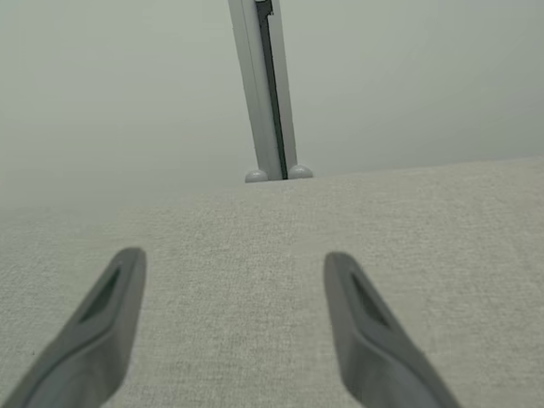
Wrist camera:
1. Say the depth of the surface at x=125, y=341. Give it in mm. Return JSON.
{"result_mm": 83}
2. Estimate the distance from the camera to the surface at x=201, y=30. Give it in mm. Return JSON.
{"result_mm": 643}
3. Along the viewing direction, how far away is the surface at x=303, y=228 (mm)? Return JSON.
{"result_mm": 341}
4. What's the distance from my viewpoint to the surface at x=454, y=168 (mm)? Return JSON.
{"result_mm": 418}
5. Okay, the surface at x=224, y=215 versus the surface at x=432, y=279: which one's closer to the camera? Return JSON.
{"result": "surface at x=432, y=279"}
